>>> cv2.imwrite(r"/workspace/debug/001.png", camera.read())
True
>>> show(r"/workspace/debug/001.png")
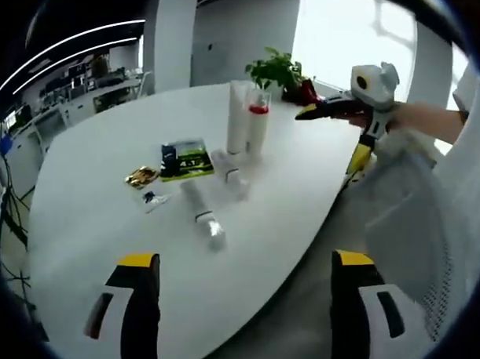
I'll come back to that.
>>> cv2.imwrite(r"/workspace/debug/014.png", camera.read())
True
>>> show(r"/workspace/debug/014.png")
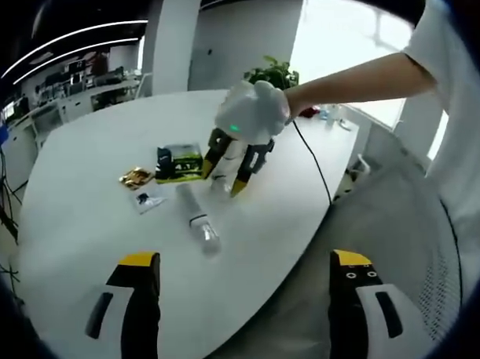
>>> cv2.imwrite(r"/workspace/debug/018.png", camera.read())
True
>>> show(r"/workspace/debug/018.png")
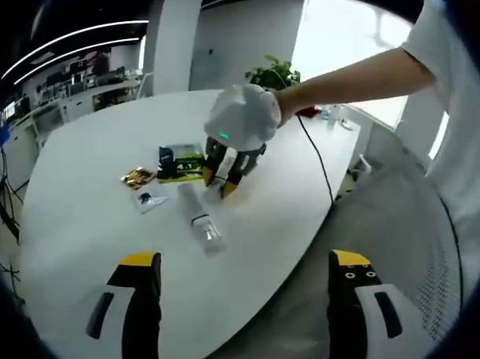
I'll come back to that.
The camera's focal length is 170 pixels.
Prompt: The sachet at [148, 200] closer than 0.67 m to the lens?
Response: yes

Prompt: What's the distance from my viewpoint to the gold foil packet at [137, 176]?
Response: ~0.316 m

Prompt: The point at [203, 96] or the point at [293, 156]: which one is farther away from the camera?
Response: the point at [203, 96]

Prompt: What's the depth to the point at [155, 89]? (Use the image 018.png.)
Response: ~2.235 m

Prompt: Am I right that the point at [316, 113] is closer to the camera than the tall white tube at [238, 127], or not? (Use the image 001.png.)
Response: yes

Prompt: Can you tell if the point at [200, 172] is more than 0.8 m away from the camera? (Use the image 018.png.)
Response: no

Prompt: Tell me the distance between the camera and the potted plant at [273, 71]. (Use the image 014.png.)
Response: ~0.855 m

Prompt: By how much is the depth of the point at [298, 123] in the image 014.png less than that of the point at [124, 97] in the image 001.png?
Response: 1.402 m

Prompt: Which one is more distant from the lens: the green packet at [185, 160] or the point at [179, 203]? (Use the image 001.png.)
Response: the green packet at [185, 160]

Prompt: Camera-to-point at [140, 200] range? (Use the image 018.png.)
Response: ~0.270 m

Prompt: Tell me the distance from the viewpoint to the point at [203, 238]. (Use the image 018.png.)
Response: ~0.239 m

